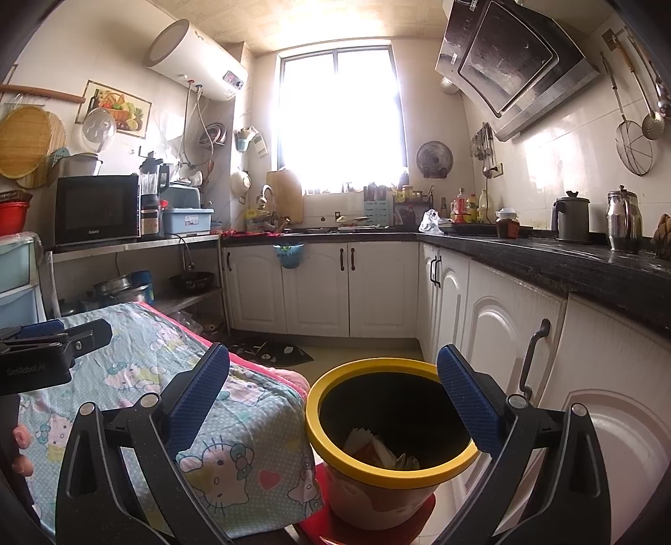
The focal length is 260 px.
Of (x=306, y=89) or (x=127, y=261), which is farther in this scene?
(x=306, y=89)

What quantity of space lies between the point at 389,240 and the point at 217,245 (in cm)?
110.5

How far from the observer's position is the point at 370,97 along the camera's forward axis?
1.89m

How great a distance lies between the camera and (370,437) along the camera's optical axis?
1.406 ft

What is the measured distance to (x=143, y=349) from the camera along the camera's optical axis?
1.247 ft

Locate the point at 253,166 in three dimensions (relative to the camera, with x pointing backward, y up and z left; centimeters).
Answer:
(-204.6, 96.1, 70.2)

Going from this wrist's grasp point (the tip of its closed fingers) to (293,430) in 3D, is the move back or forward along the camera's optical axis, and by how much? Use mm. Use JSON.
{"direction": "forward", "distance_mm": 145}

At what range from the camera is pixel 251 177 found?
2.06m

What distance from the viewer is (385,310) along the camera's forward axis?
1503 millimetres

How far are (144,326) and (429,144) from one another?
82.65 inches

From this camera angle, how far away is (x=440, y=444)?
36.6 centimetres

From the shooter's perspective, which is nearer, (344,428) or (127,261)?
(344,428)

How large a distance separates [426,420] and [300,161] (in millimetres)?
2145

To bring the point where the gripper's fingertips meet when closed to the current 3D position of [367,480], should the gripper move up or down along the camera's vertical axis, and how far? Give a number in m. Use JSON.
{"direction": "down", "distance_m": 0.181}

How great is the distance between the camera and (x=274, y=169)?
2066 millimetres

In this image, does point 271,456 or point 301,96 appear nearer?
point 271,456

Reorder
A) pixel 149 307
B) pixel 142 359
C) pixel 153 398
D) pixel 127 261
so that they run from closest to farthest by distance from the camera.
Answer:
pixel 153 398 < pixel 142 359 < pixel 149 307 < pixel 127 261

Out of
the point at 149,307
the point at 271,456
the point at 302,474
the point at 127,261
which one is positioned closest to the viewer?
the point at 271,456

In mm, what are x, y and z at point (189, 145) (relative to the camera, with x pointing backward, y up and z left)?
(-1587, 1012, 1115)

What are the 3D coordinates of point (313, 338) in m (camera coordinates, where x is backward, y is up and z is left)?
(-1.628, -0.407, 0.128)

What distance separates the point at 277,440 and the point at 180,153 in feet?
6.62

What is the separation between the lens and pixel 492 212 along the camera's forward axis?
1381 millimetres

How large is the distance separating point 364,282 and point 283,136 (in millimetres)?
1566

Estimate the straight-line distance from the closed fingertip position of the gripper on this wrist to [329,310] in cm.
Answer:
145.1

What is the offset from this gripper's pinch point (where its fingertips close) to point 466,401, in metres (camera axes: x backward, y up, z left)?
(0.051, -0.011, -0.049)

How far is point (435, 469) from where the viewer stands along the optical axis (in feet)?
0.67

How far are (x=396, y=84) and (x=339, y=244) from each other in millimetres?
1666
